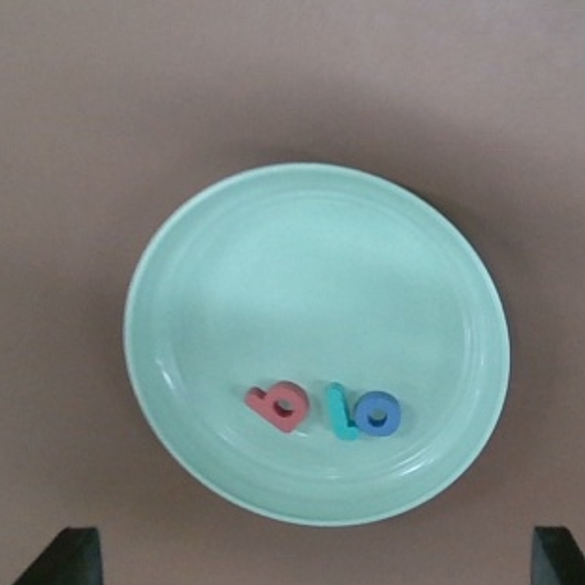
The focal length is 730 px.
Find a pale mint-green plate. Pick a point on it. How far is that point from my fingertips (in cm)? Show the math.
Where the fingertips would meet: at (319, 543), depth ≈ 16.4 cm
Pale mint-green plate: at (315, 277), depth ≈ 37.9 cm
Forward = object depth − fingertip depth = 37.9 − 16.4 = 21.5 cm
Right of the fingertips ≈ -1.6 cm
Down from the fingertips ≈ -5.7 cm
Straight-line distance = √(forward² + right² + down²) = √(21.5² + (-1.6)² + (-5.7)²) = 22.3 cm
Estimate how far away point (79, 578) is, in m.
0.14
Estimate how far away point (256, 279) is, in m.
0.38
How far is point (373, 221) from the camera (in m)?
0.36
